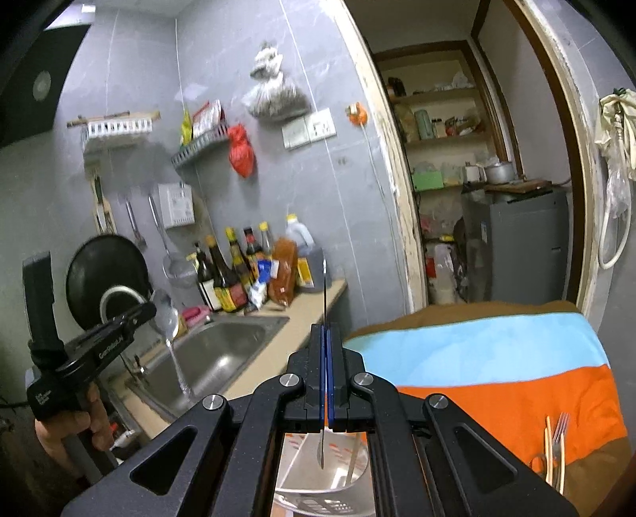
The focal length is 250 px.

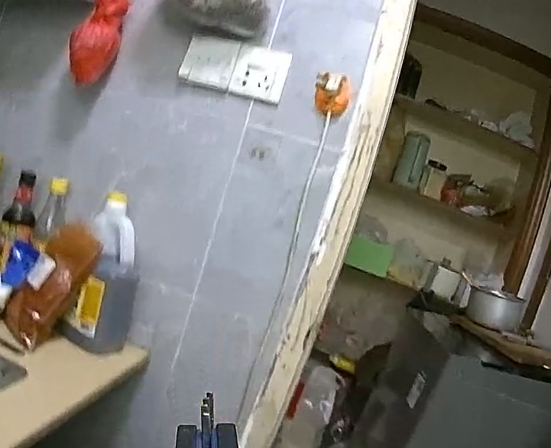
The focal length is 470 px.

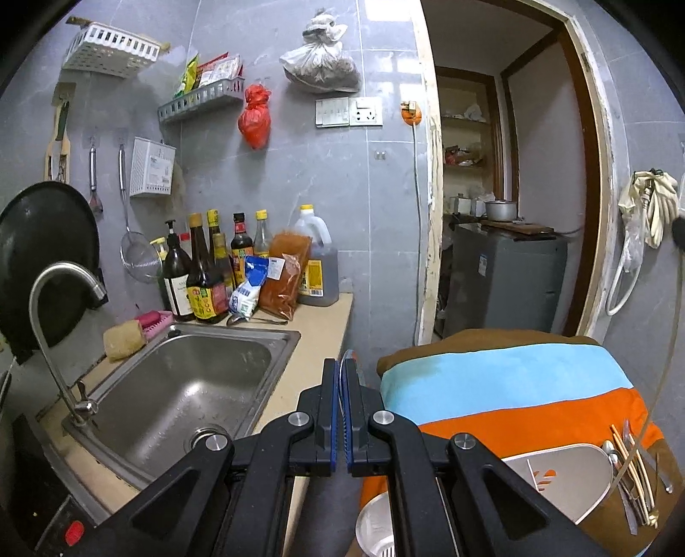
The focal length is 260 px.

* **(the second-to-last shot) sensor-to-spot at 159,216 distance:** 0.769 metres.
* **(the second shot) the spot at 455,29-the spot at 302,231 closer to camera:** The spot at 302,231.
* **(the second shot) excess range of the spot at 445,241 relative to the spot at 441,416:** 0.986 metres.
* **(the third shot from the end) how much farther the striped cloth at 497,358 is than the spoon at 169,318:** 0.076 metres.
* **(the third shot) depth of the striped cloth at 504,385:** 0.334 metres.
